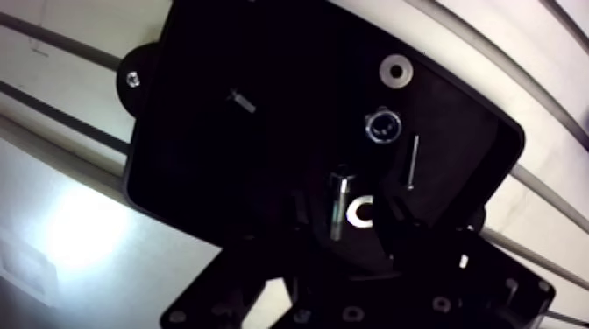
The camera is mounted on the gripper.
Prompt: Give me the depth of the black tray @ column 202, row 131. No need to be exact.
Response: About 0.18 meters

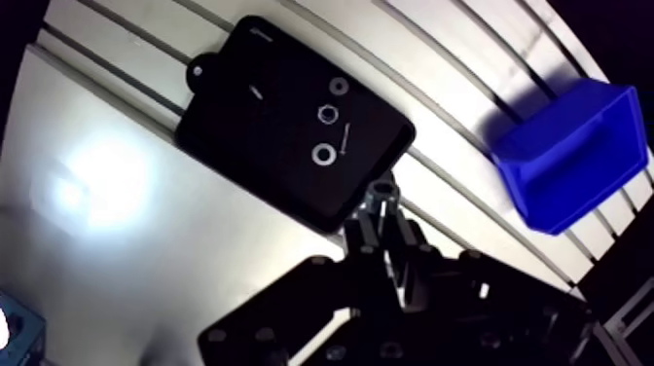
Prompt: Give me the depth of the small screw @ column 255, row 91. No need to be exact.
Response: About 0.34 meters

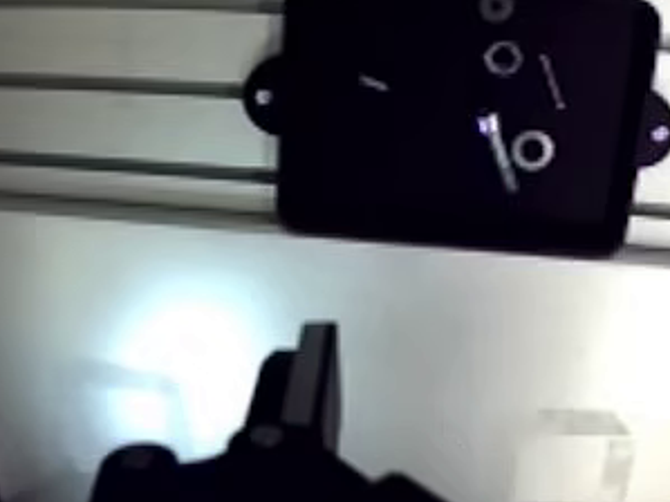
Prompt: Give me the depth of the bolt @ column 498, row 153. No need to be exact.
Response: About 0.47 meters

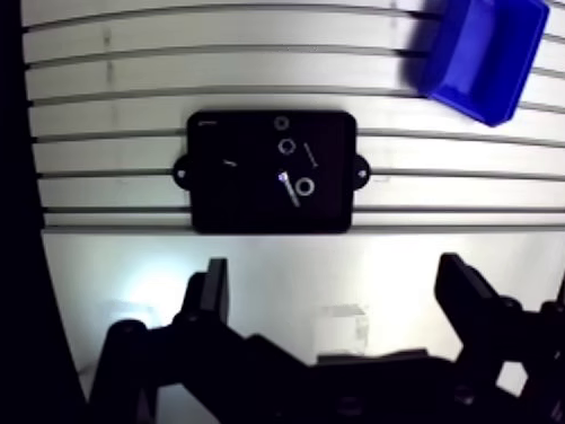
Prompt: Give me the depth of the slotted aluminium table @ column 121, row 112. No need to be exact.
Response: About 0.50 meters

